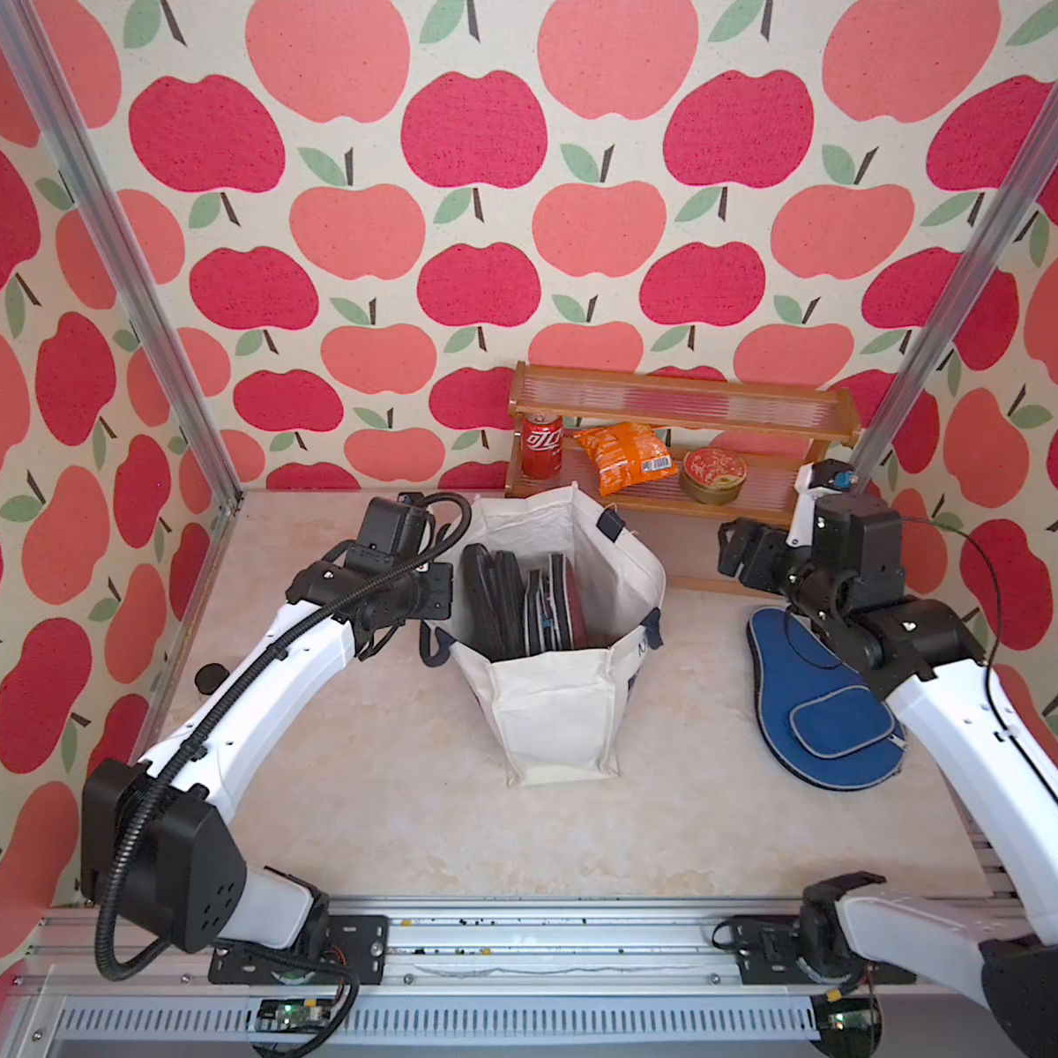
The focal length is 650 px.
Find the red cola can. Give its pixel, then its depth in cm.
(542, 433), 96.4 cm
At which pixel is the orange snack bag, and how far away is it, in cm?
(629, 455), 101.3 cm
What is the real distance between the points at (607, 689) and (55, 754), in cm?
67.8
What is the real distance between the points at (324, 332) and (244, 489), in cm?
40.4
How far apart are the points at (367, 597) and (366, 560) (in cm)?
7.2
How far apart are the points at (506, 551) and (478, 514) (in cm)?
9.2
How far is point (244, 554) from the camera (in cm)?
114.5
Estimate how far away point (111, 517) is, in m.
0.905
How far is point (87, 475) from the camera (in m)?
0.856
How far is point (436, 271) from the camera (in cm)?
95.6
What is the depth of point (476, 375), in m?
1.080
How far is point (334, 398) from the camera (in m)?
1.113
